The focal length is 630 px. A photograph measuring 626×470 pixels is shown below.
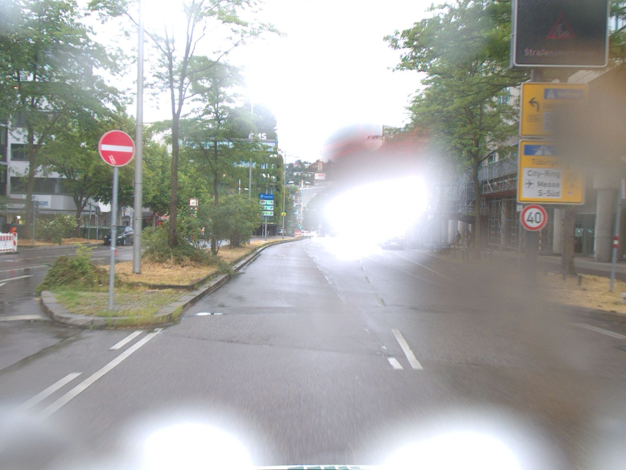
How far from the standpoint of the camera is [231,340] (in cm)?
932

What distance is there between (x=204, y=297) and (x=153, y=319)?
4.52 metres

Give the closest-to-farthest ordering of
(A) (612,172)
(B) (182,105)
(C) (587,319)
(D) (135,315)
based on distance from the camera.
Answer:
1. (D) (135,315)
2. (C) (587,319)
3. (B) (182,105)
4. (A) (612,172)

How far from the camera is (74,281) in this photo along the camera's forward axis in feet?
47.8

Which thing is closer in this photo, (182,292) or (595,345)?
(595,345)

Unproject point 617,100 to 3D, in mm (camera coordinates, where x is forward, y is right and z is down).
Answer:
(32849, 15755, -6636)

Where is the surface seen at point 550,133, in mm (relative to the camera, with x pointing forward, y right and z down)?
(14699, 5496, -2238)

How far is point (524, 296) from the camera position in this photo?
47.2ft

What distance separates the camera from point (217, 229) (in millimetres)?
28218

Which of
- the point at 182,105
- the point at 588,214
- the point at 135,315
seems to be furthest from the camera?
the point at 588,214

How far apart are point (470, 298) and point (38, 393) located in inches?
445

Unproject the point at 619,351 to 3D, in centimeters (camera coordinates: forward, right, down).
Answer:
(865, 416, 151)

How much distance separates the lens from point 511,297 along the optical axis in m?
14.4

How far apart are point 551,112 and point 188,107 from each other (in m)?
15.9

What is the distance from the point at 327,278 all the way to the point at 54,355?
1426 centimetres

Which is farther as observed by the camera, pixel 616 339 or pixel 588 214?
pixel 588 214

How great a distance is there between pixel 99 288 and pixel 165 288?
4.88ft

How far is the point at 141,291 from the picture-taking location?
14.4m

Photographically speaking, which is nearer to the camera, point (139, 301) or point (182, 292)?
point (139, 301)

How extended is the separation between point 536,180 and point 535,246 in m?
34.4

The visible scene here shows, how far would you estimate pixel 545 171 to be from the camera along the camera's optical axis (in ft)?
48.4

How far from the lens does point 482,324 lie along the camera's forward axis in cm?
1096

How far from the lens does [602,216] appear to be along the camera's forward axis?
3311 centimetres
